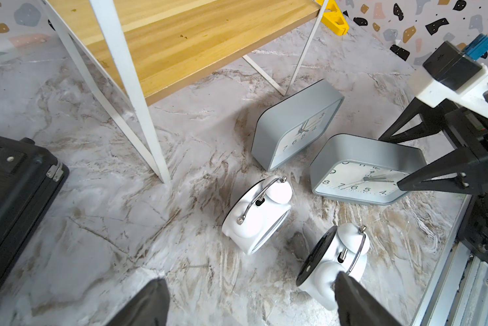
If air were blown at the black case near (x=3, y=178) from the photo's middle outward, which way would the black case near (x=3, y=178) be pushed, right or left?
left

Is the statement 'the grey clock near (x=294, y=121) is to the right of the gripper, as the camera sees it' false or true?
true

